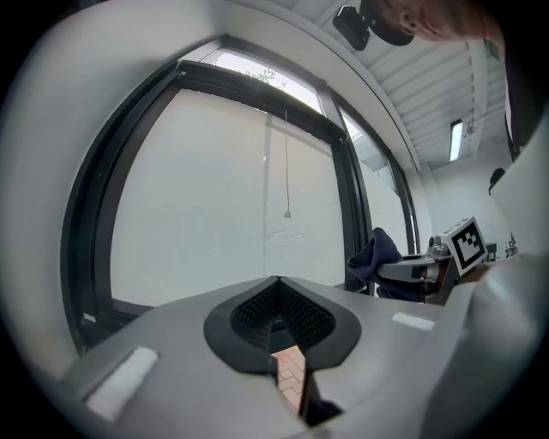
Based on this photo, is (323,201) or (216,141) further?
(323,201)

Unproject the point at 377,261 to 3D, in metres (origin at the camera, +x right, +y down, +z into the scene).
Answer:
(0.165, 0.072, 0.174)

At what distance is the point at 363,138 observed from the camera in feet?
4.36

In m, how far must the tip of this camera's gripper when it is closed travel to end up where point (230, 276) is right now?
0.25

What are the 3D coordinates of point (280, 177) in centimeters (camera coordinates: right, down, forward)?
(1.2, -14.1, 44.2)

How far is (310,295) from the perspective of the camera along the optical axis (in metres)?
0.08

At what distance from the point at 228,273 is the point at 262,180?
29.0 centimetres

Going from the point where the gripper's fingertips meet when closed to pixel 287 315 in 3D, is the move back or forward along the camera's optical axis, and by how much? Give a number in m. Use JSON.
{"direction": "back", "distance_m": 0.020}

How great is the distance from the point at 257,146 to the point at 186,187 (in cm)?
27.6

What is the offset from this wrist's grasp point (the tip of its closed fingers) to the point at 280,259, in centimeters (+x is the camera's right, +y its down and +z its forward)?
(0.2, 7.3, 26.7)

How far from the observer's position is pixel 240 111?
0.42 m

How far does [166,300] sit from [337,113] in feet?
3.95

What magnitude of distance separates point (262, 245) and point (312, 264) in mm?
200

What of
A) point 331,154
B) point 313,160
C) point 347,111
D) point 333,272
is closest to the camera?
point 333,272

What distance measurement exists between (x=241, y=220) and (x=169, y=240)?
0.614 feet

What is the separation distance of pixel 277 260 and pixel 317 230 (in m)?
0.20

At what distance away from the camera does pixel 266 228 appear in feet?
1.24

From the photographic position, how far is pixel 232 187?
35.1 cm

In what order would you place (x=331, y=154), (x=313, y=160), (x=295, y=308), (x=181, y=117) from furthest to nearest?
1. (x=331, y=154)
2. (x=313, y=160)
3. (x=181, y=117)
4. (x=295, y=308)

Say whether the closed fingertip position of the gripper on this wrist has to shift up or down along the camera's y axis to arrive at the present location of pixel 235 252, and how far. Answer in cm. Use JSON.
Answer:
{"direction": "down", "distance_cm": 3.8}

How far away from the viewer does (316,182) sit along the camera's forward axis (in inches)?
21.03

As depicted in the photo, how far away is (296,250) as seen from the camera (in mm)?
411

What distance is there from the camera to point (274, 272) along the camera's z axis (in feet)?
1.18

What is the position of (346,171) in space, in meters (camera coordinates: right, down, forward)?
(0.346, -0.224, 0.573)

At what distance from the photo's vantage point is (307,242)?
0.44 meters

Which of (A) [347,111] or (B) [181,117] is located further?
(A) [347,111]

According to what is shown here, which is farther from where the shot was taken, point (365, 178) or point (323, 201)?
point (365, 178)
